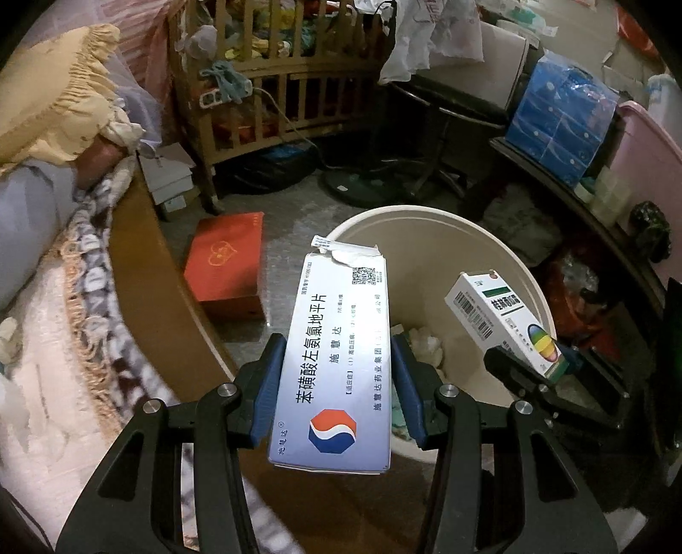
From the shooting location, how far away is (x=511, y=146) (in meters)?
0.589

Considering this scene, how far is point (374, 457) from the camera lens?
0.079 meters

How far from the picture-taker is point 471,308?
16.2 centimetres

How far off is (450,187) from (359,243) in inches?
40.92

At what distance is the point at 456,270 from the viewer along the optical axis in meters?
0.330

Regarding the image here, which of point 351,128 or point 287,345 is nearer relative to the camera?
point 287,345

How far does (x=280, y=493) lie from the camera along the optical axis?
0.379 feet

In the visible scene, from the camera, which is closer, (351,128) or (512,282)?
(512,282)

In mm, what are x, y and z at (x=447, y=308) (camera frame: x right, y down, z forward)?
(170, 46, 379)

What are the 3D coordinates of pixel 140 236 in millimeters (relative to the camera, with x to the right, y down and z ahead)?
(-218, -47, 229)

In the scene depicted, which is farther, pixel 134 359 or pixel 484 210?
pixel 484 210

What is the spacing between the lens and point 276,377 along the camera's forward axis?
9.7 centimetres

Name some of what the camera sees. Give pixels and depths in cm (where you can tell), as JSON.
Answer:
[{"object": "patterned blanket", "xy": [99, 263]}, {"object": "green box", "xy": [503, 320], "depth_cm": 14.1}, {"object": "wooden crib", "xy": [273, 77], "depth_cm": 66.7}, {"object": "yellow pillow", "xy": [51, 111]}, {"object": "white waste bin", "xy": [482, 239], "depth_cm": 28.3}, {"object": "long pale blue medicine box", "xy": [337, 367], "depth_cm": 10.4}]

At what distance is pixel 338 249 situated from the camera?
147 millimetres

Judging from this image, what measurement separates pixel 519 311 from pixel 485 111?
82.5 cm

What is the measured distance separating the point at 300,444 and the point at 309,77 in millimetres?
1023

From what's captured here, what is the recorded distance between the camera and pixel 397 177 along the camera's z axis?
3.629ft

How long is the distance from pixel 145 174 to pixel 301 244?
2.197 ft
